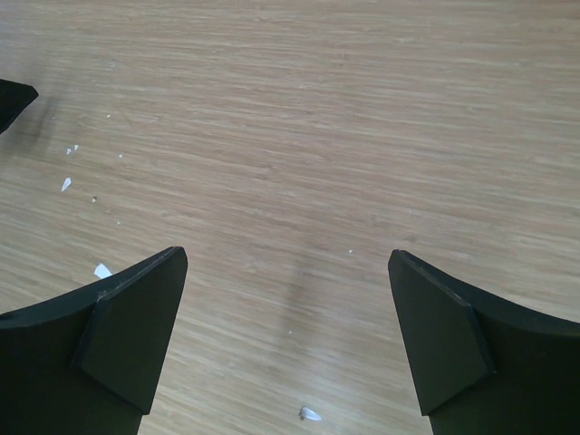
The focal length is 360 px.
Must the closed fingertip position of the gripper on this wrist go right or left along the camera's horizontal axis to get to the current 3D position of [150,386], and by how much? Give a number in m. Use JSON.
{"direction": "left", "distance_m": 0.044}

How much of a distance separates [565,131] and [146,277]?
0.326 metres

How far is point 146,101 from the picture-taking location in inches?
15.63

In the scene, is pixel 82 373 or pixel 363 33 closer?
pixel 82 373

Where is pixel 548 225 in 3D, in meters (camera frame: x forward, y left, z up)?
(0.264, -0.194, -0.006)

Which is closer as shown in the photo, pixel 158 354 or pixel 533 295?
pixel 158 354

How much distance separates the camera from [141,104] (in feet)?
1.304

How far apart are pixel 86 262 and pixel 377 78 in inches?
13.33

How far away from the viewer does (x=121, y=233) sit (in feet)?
1.163

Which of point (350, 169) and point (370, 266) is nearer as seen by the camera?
point (370, 266)

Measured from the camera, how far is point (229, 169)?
34.5cm

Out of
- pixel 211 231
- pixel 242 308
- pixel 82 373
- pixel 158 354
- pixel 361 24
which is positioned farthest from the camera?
pixel 361 24

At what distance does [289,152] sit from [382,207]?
3.99 inches

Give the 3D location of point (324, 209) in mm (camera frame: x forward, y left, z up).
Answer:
(310, -29, 6)

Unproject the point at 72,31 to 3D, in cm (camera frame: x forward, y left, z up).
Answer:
(46.4, 29.0, 24.6)

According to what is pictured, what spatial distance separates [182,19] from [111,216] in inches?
9.78

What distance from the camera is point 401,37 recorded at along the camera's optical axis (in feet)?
1.121

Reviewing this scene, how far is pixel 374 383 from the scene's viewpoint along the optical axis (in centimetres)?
26.2

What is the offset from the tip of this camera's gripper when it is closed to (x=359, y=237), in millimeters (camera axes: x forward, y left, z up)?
(147, -59, 1)

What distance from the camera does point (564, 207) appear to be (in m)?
0.265

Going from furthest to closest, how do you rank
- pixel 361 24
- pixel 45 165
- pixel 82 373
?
1. pixel 45 165
2. pixel 361 24
3. pixel 82 373

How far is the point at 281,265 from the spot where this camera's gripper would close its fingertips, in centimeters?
15.8

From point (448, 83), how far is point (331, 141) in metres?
0.116

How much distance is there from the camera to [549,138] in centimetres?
28.2

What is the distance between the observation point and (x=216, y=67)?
0.387 meters

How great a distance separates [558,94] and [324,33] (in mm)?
220

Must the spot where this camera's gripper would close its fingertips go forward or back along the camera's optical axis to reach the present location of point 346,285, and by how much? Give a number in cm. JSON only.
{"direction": "forward", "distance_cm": 13.8}
